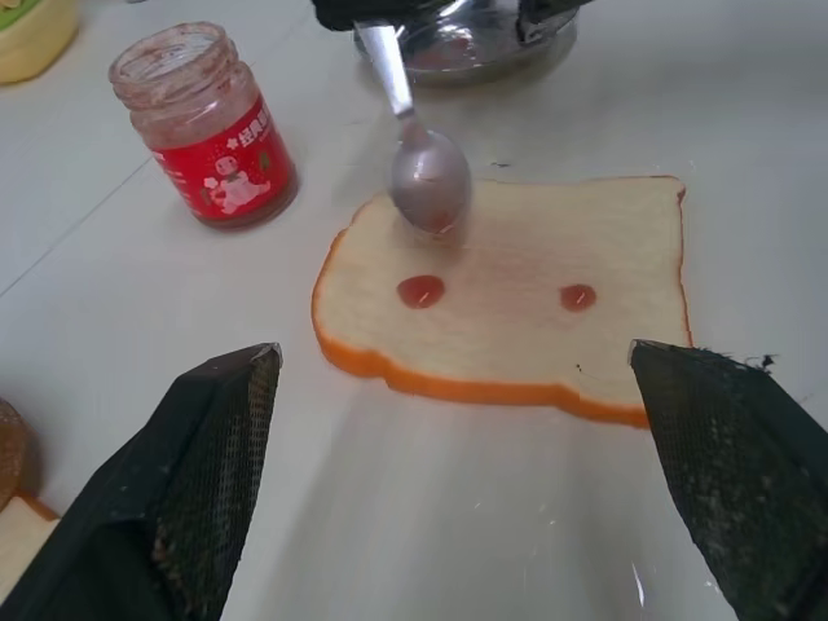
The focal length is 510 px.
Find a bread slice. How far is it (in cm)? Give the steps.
Pixel: (519, 304)
Endpoints: (312, 312), (684, 301)
Size in pixels = √((684 − 312)² + (312 − 301)²) = 372 px
Real size ≈ 13.4 cm
Depth = focal length × real size ÷ size in pixels = 510 × 13.4 ÷ 372 = 18.4 cm
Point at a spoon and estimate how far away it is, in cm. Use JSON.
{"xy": [419, 168], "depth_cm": 17.6}
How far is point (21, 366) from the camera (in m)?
0.230
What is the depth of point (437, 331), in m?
0.185
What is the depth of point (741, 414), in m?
0.067
